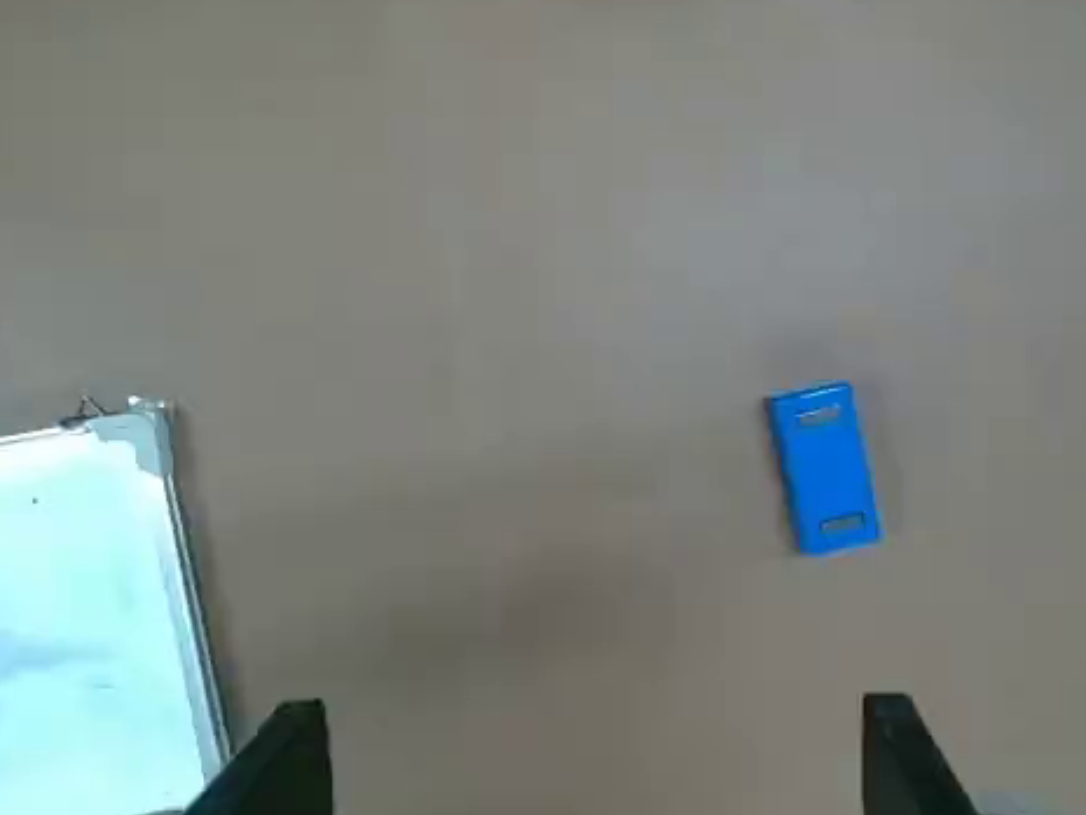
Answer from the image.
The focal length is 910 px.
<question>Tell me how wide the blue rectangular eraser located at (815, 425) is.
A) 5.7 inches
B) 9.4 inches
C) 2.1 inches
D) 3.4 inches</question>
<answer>C</answer>
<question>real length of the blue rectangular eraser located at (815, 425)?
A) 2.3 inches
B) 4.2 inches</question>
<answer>B</answer>
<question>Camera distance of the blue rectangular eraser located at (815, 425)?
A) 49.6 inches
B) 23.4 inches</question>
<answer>B</answer>
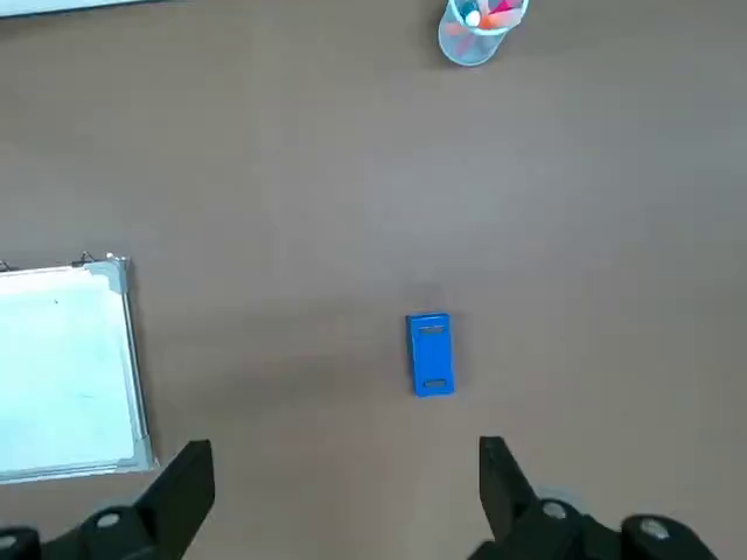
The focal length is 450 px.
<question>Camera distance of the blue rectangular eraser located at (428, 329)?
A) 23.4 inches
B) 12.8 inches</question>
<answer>A</answer>
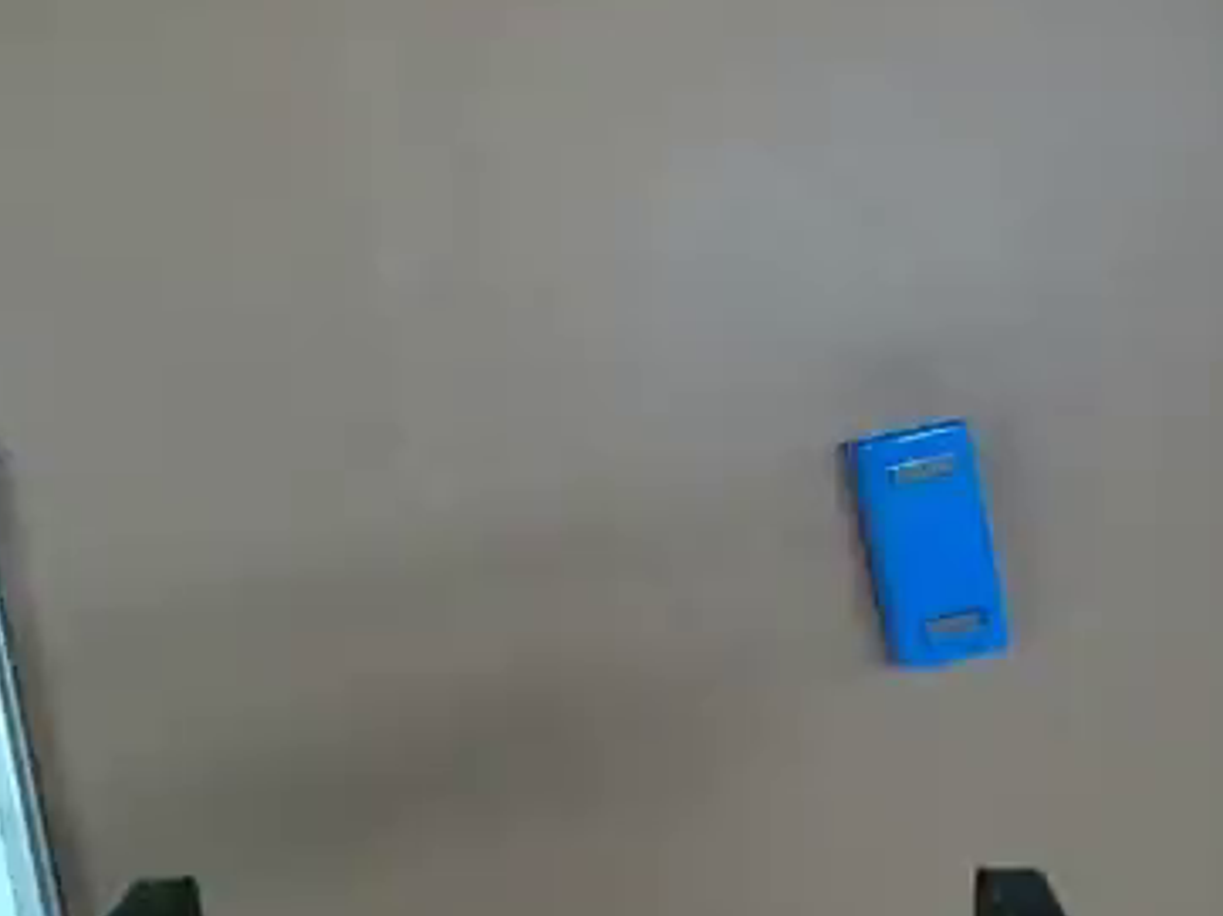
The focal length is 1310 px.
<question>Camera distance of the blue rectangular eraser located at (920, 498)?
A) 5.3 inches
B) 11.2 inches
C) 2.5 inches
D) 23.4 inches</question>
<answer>D</answer>
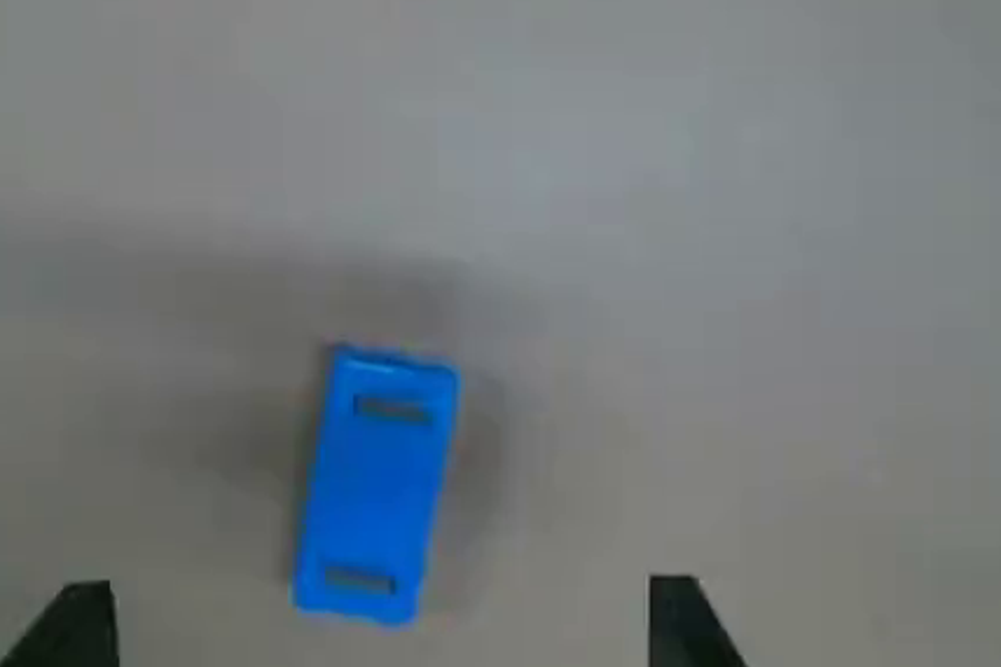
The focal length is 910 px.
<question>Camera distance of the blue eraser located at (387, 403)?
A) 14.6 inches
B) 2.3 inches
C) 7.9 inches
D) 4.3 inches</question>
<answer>A</answer>
